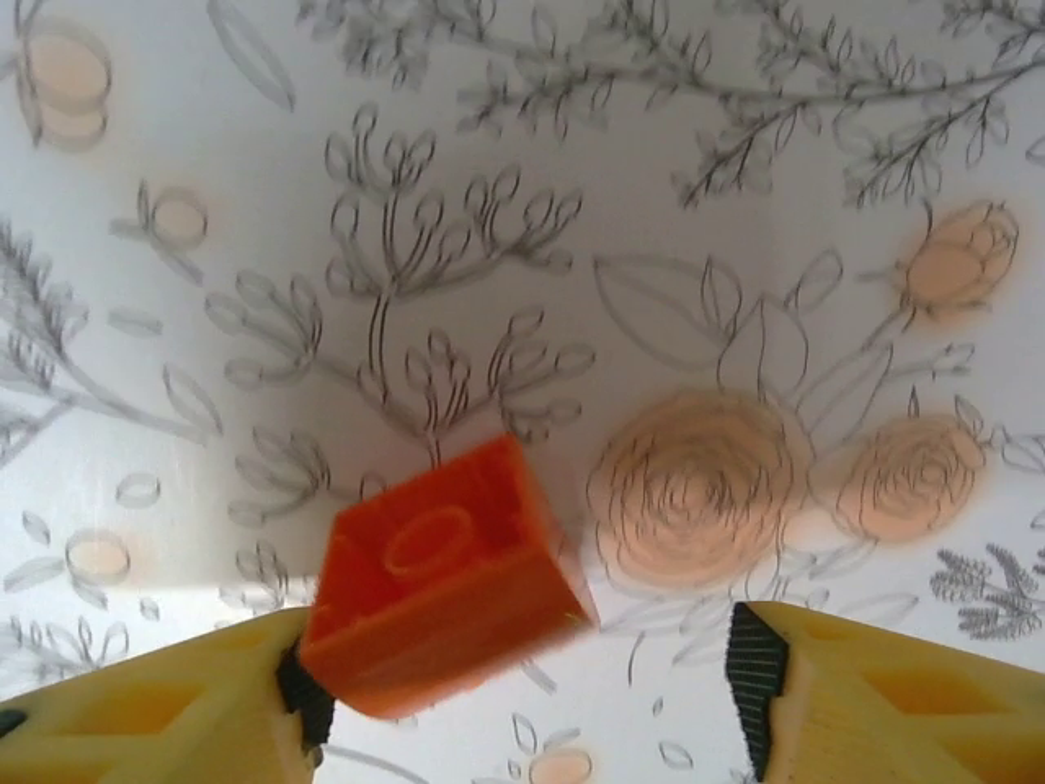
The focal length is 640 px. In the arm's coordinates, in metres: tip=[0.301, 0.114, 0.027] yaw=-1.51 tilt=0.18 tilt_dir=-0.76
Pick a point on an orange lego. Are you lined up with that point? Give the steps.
Orange lego: at (443, 572)
Where the gripper would land: (520, 567)
Offset right in the picture ≈ -0.013 m
Offset up in the picture ≈ 0.019 m
Picture right, in the arm's axes = (cos(yaw), sin(yaw)) = (cos(-1.51), sin(-1.51)) = (0.061, -0.998)
Picture up, in the arm's axes = (-sin(yaw), cos(yaw)) = (0.998, 0.061)
Move = offset right × picture right + offset up × picture up = -0.013 × (0.061, -0.998) + 0.019 × (0.998, 0.061) = (0.018, 0.014) m
New position = tip + move = (0.301, 0.114) + (0.018, 0.014) = (0.319, 0.128) m
Length of the move = √(0.018² + 0.014²) = 0.023 m
Lined up (within 0.02 m)? 0.023 ≥ 0.02, so no
